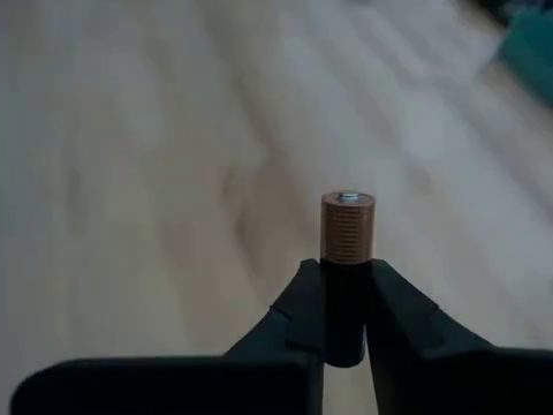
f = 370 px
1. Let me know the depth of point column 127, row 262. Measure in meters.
0.219m
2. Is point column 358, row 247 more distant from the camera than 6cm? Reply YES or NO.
YES
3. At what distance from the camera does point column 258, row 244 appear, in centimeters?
24.3cm
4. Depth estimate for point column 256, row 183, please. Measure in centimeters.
27.3cm
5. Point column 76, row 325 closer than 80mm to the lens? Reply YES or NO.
NO
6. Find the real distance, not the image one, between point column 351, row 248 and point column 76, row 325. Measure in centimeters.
16.3cm
